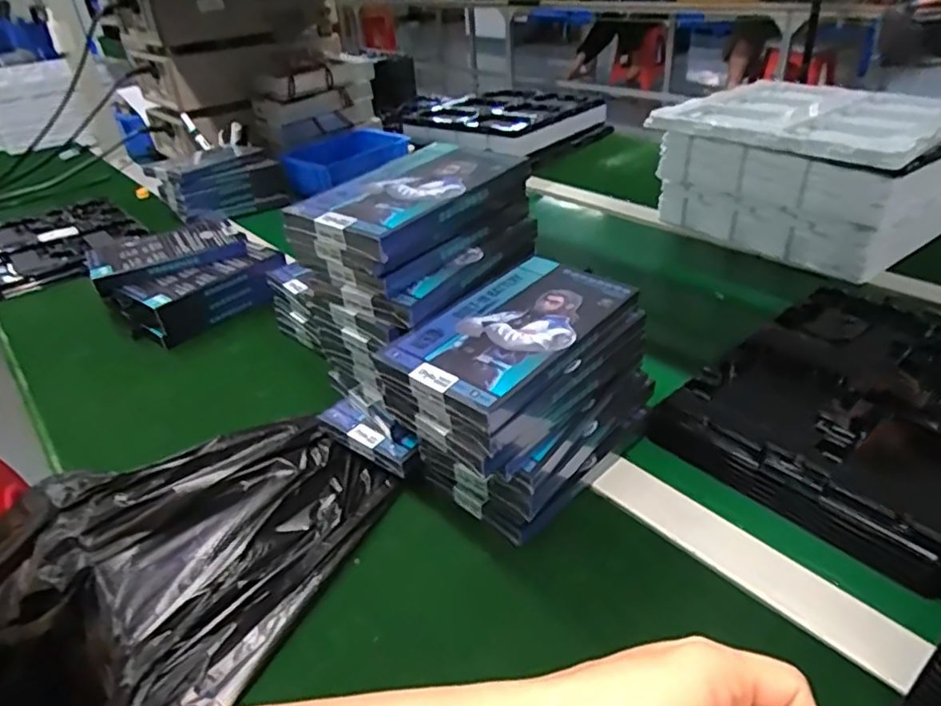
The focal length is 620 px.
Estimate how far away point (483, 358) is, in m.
0.409
